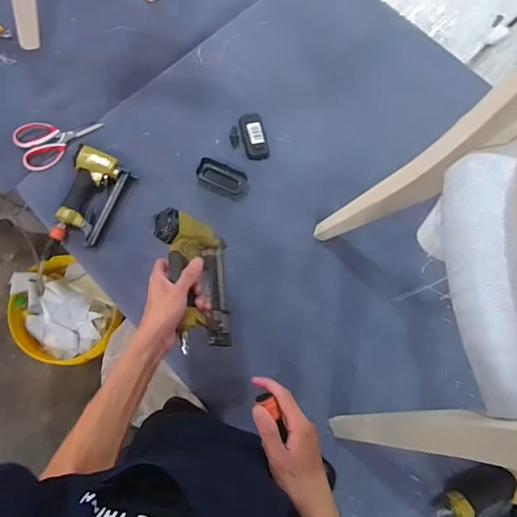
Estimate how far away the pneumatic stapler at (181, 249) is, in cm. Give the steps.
Edges: (183, 213), (214, 345)
True size: about 20.9 cm
Size in the image = sqrt((214 - 183)^2 + (345 - 213)^2) = 136 px
Focal length: about 410 px
Depth = focal length * true size / size in the image = 410 * 20.9 / 136 = 63.0 cm
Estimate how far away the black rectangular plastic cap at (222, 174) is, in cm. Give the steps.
Edges: (197, 167), (247, 187)
True size: about 11.8 cm
Size in the image = sqrt((247 - 197)^2 + (187 - 167)^2) = 54 px
Depth = focal length * true size / size in the image = 410 * 11.8 / 54 = 89.6 cm
